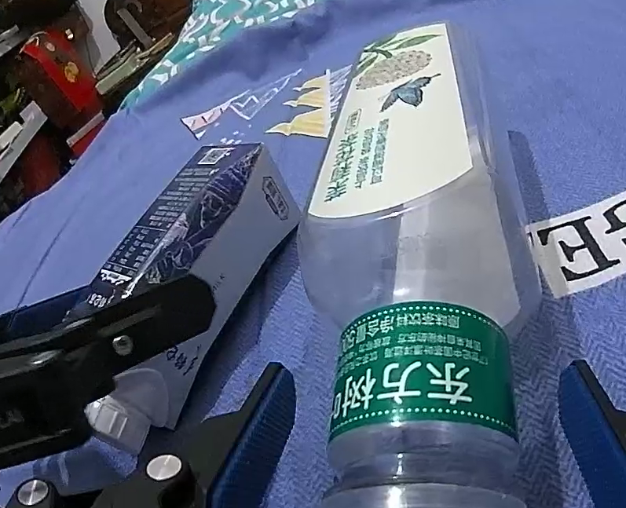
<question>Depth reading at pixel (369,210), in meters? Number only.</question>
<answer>0.11</answer>
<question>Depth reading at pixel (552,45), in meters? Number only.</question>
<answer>0.26</answer>
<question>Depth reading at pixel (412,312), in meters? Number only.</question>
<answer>0.10</answer>
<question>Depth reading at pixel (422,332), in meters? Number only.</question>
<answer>0.09</answer>
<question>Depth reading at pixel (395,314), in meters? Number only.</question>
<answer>0.10</answer>
